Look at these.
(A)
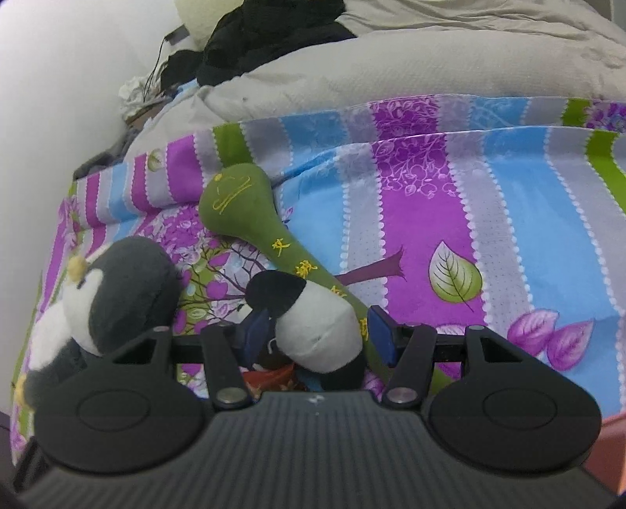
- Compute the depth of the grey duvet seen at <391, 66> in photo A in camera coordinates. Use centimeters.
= 31.6
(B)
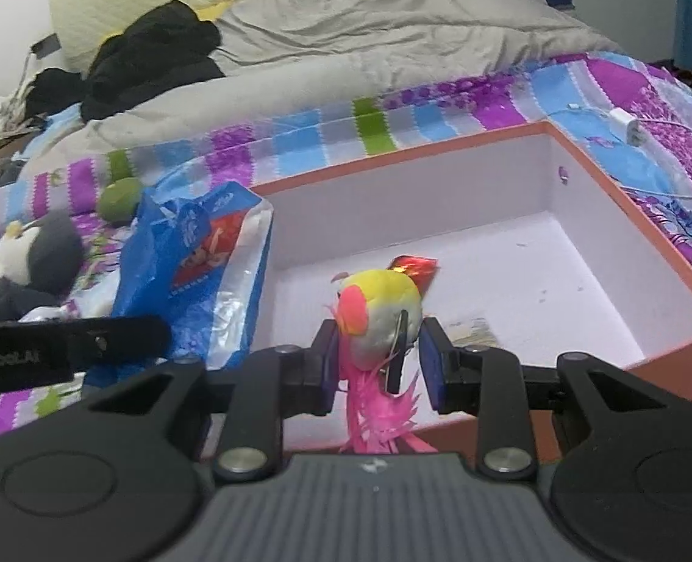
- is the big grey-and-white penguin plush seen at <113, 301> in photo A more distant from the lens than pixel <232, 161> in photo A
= no
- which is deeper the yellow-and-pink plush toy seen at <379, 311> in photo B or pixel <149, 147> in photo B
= pixel <149, 147> in photo B
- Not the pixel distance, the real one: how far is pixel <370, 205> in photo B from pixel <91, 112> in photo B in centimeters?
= 96.1
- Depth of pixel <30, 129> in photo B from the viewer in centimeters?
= 146.7
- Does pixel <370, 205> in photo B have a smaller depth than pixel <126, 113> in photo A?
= yes
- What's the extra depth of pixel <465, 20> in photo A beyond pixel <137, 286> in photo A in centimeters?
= 17.1
